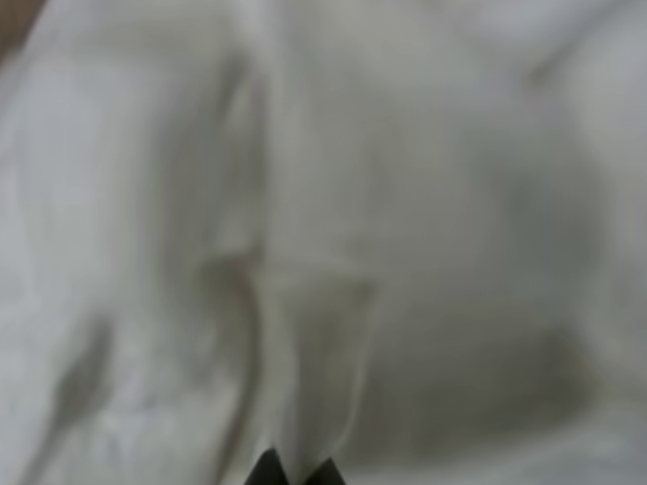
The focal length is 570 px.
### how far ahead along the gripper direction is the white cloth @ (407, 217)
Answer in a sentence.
Looking down the gripper's axis, the fingertips are behind the white cloth @ (407, 217) by 4.8 centimeters.

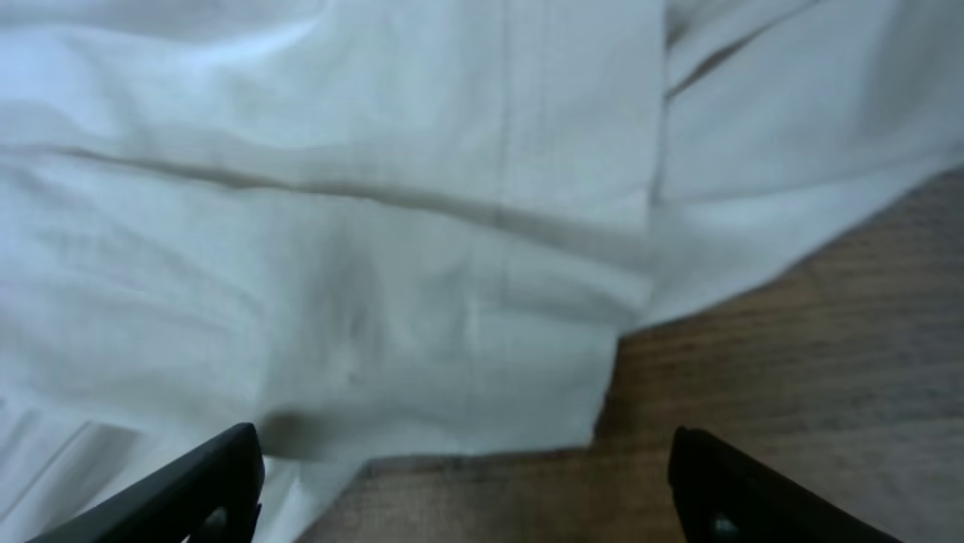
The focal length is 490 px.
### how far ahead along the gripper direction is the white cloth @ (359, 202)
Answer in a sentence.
Looking down the gripper's axis, the fingertips are behind the white cloth @ (359, 202) by 3.2 centimeters.

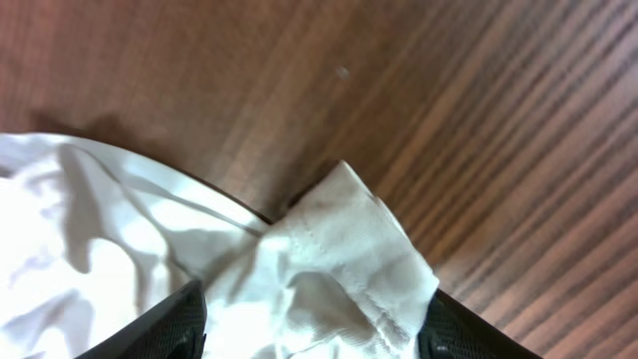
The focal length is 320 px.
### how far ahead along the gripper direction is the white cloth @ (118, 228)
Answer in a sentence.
Looking down the gripper's axis, the fingertips are behind the white cloth @ (118, 228) by 2.3 centimeters.

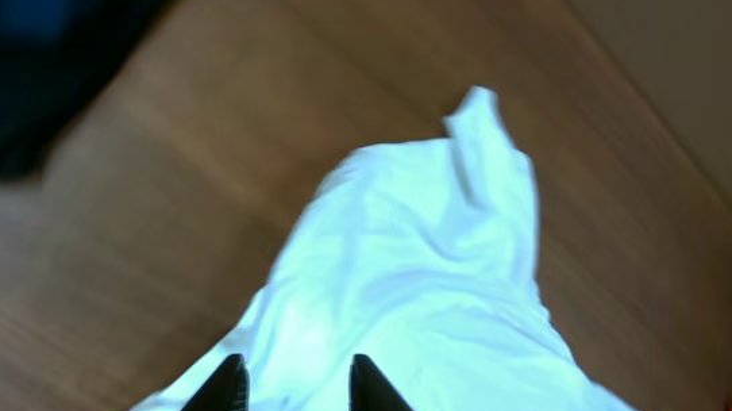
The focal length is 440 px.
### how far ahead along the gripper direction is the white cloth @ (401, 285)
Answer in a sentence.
Looking down the gripper's axis, the fingertips are behind the white cloth @ (401, 285) by 18.4 centimeters.

